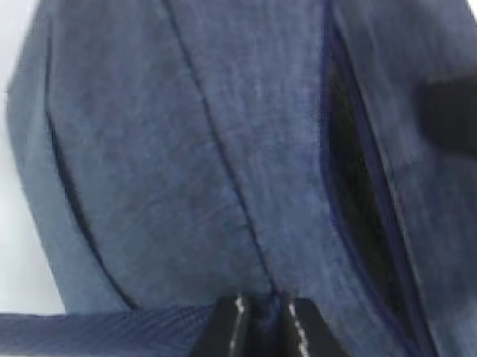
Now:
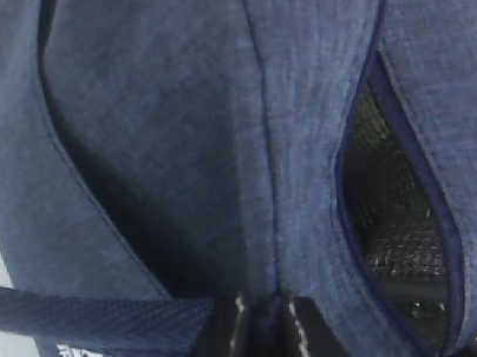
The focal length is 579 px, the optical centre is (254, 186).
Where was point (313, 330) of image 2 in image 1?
on the gripper
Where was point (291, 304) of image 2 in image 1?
on the gripper
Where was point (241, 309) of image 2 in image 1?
on the gripper
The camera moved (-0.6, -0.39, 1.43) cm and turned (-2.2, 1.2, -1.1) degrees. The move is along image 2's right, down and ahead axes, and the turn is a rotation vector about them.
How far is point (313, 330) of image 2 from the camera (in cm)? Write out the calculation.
Same point in image 1: it moves with the camera, so can't triangulate
Depth by eye ≈ 9.9 cm
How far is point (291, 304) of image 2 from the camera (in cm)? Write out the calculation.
Same point in image 1: it moves with the camera, so can't triangulate
Depth by eye ≈ 10.8 cm
